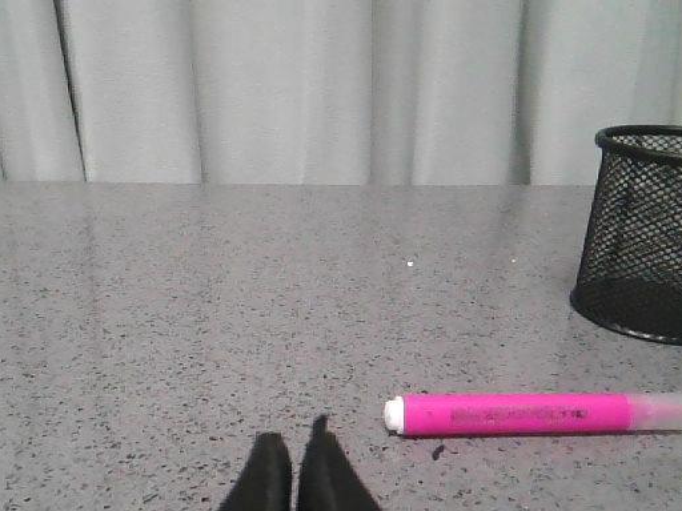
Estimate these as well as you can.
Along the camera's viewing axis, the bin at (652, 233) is 32.8 cm out.
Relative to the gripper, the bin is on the right.
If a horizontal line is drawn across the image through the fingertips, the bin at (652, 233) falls above it.
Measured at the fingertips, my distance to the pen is 17.7 cm.
